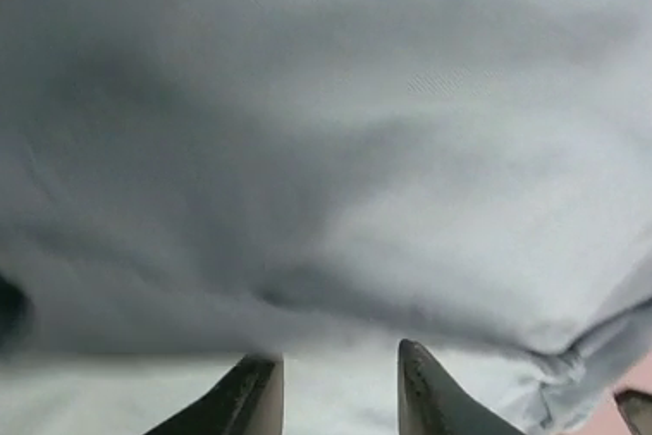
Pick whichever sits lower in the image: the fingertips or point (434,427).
Point (434,427).
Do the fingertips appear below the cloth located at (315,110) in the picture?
Yes.
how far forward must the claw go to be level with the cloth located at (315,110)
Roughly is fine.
3 cm.
